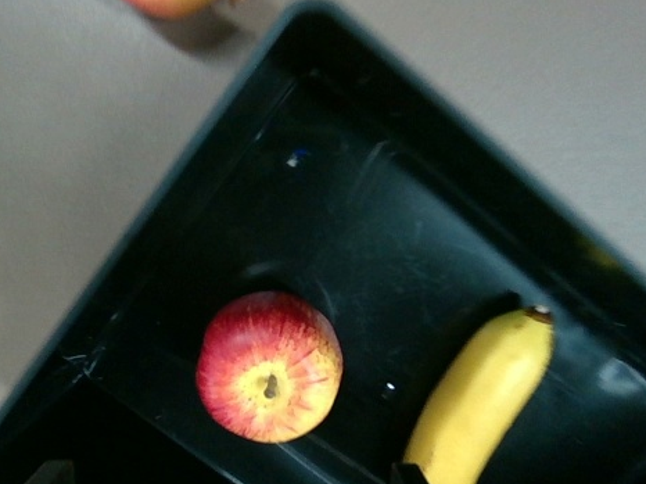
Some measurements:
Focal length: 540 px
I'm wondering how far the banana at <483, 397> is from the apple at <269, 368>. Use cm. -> 11.4
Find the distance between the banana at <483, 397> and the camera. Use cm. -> 27.4
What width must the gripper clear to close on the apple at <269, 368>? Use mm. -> 67
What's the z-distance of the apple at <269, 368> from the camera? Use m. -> 0.247
